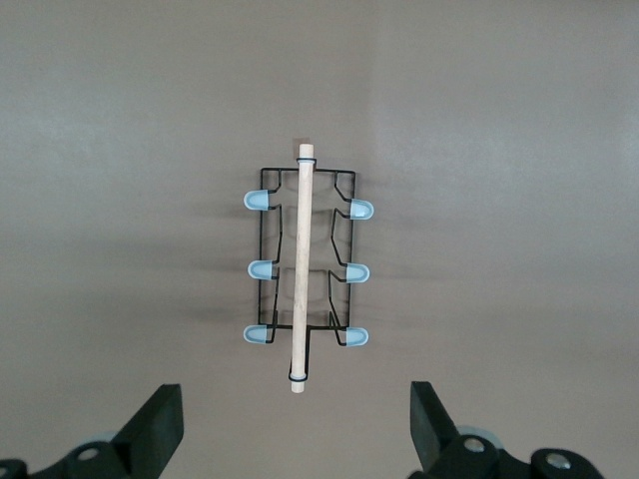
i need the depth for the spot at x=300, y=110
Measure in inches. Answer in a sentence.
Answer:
The camera is separated from the spot at x=300, y=110 by 21.0 in.
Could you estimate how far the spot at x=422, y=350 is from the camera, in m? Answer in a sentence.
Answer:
Seen from the camera, the spot at x=422, y=350 lies at a depth of 0.577 m.
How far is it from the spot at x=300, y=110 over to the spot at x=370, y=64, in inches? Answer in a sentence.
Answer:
The actual distance between the spot at x=300, y=110 and the spot at x=370, y=64 is close to 4.5 in.
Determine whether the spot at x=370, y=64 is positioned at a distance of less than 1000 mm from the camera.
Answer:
yes
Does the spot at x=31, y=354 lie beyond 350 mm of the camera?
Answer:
yes
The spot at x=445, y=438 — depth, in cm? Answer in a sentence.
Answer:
Relative to the camera, the spot at x=445, y=438 sits at a depth of 11.3 cm.
